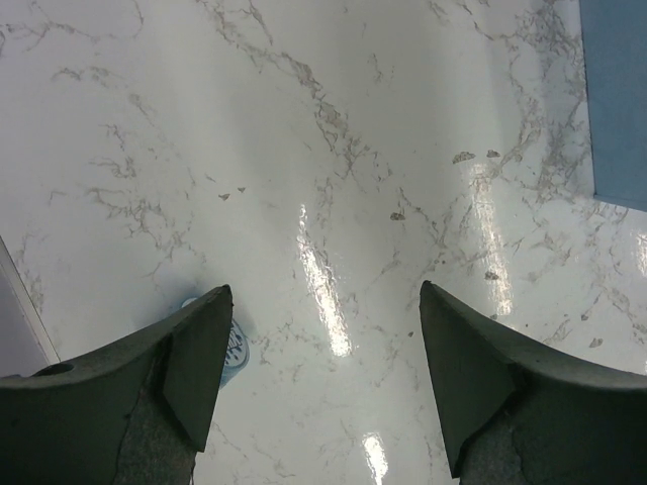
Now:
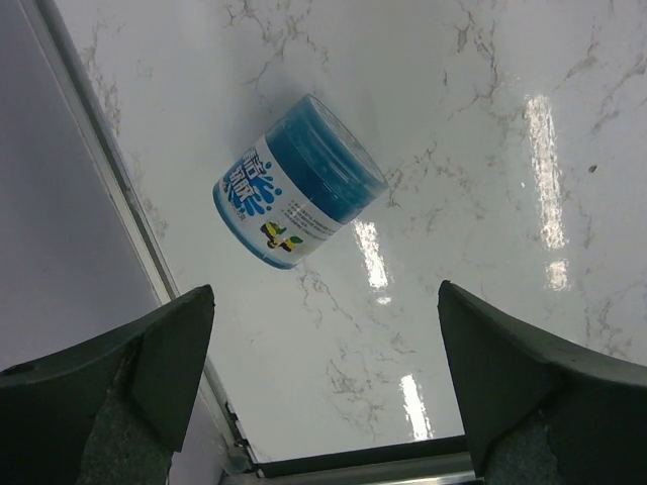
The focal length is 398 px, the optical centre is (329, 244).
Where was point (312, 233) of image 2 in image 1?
hidden
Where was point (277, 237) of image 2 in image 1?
hidden
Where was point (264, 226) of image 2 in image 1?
hidden
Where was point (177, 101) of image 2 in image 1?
[90, 288]
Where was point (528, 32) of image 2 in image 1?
[349, 244]
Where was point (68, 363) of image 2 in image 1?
on the gripper
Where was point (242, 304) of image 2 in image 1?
hidden
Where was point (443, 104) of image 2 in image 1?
[294, 291]
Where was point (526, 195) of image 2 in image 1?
[365, 353]
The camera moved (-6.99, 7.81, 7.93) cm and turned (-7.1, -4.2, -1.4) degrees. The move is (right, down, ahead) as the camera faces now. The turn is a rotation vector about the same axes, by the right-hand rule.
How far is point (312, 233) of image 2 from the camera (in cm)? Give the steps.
Same point in image 1: hidden, so can't triangulate
Estimated depth ≈ 19.9 cm
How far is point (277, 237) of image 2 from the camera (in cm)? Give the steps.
Same point in image 1: hidden, so can't triangulate
Estimated depth ≈ 19.6 cm
